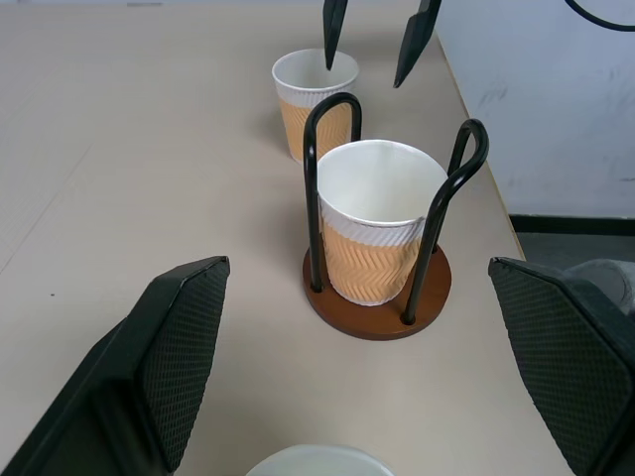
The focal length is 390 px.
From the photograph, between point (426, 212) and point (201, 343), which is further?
point (426, 212)

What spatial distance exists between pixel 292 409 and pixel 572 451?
0.595 feet

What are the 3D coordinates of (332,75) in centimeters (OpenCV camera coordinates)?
(1.4, -14.7, 34.9)

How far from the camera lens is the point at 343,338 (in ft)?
0.845

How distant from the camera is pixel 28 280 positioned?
29.5 centimetres

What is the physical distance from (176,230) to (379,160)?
7.03 inches

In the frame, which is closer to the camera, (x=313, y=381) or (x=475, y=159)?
(x=475, y=159)

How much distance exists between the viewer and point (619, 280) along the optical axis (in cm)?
36.3

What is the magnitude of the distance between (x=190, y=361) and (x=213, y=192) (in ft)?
0.941

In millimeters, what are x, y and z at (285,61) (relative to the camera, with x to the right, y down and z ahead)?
(-27, -152, 333)

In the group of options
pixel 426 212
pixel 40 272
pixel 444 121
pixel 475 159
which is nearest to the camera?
pixel 475 159

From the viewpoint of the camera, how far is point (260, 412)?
229 millimetres

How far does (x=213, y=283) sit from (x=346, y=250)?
0.130m

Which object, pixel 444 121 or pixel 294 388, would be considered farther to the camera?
pixel 444 121

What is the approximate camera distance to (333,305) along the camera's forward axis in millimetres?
263

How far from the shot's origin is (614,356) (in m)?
0.061

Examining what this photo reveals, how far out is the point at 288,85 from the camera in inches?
12.09

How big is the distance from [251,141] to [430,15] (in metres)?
0.202

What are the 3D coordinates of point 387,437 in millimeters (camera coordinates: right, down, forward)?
(39, 112, 219)

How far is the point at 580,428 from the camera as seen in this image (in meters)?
0.068

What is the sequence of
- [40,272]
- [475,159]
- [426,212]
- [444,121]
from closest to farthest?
[475,159] → [426,212] → [40,272] → [444,121]

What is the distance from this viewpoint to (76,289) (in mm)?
288

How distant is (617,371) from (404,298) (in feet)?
0.673
